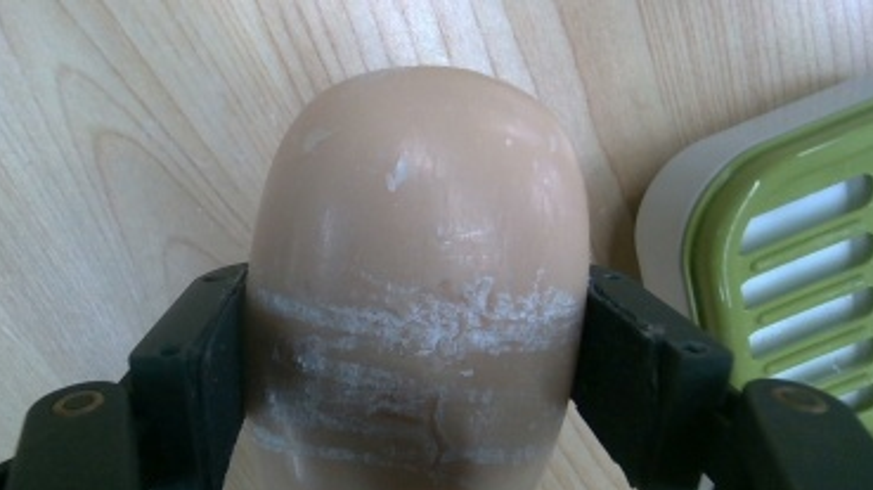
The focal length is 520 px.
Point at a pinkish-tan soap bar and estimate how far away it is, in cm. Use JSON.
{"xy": [417, 282], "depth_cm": 6.6}
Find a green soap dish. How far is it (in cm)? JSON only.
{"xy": [725, 218], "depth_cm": 10.6}
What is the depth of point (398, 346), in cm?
6.8
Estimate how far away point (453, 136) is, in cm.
6.6
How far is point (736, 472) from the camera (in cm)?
6.4
